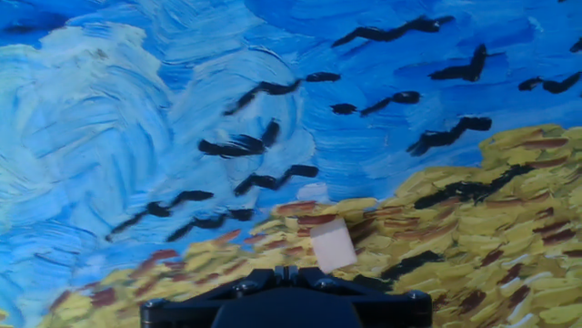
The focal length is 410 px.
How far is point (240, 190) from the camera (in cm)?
34.9
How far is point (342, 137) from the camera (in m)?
0.341
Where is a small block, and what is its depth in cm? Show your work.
Location: (332, 245)
Edge pixels: (325, 223), (339, 267)
Span in the image = sqrt((339 - 325)^2 + (267 - 223)^2) = 46 px
Actual span: about 3.6 cm
Depth = focal length * actual span / span in the image = 410 * 3.6 / 46 = 32.1 cm
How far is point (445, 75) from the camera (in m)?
0.332
